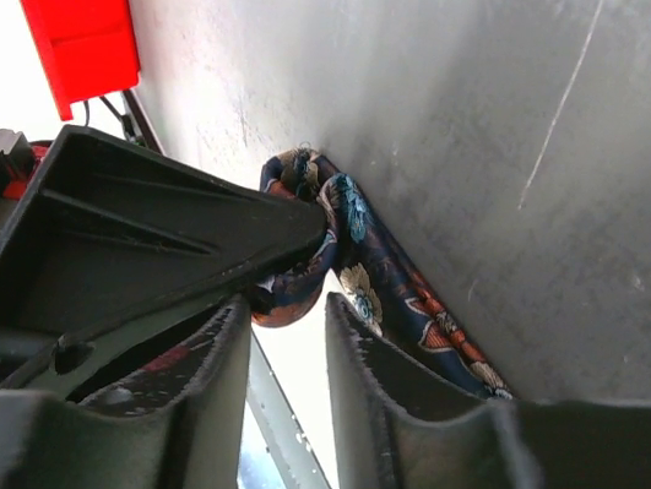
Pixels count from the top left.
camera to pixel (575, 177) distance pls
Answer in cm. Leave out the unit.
8.5

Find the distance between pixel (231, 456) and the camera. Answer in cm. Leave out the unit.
9.3

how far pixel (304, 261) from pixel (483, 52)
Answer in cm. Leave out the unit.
7.6

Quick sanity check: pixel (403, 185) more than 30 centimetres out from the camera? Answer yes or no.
no

